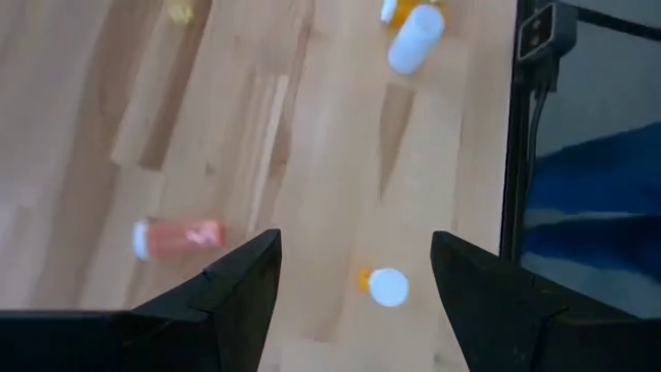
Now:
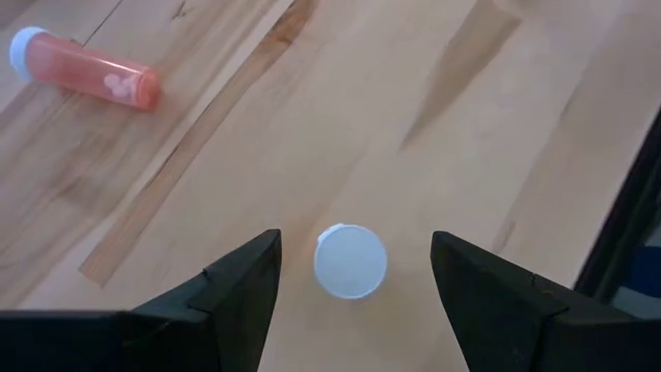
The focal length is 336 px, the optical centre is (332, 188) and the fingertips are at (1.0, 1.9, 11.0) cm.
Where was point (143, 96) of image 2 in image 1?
[218, 238]
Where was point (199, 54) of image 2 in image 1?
[235, 193]
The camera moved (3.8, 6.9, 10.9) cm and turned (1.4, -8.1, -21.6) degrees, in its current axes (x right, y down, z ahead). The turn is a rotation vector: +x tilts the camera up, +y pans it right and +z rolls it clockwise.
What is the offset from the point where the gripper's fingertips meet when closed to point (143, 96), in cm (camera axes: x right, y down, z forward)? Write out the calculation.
In image 1: (218, 238)
Lens distortion: small
With the camera's turn undone = (218, 238) rotated by (-1.4, 8.1, 21.6) degrees = (256, 209)
Shift in x = 256 − 143 = 113 px
Pixels from centre = 256 − 332 = -76 px
Depth = (focal length × move right − pixels from centre × move ahead) / shift = (336 × 3.8 − (-76) × 10.9) / 113 = (1276.8 − (-828.4)) / 113 = 2105.2 / 113 = 18.6 cm
Right of the camera ≈ -10.6 cm
Down from the camera ≈ -5.2 cm
Offset = (right, down, depth) − fingertips = (-10.6, -5.2, 18.6) − (1.0, 1.9, 11.0) = (-11.6, -7.1, 7.6) cm
Between the fingers? no
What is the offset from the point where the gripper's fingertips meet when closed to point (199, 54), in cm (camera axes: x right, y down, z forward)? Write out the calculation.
In image 1: (235, 193)
Lens distortion: small
With the camera's turn undone = (235, 193) rotated by (-1.4, 8.1, 21.6) degrees = (287, 174)
Shift in y = 174 − 54 = 120 px
Pixels from centre = 174 − 188 = -14 px
Depth = (focal length × move down − pixels from centre × move ahead) / shift = (336 × 6.9 − (-14) × 10.9) / 120 = (2318.4 − (-152.6)) / 120 = 2471 / 120 = 20.6 cm
Right of the camera = (x − centre x) × depth / focal length = (199 − 332) × 20.6 / 336 = -8.2 cm
Down from the camera = (y − centre y) × depth / focal length = (54 − 188) × 20.6 / 336 = -8.2 cm
Offset = (right, down, depth) − fingertips = (-8.2, -8.2, 20.6) − (1.0, 1.9, 11.0) = (-9.2, -10.1, 9.6) cm
Between the fingers? no
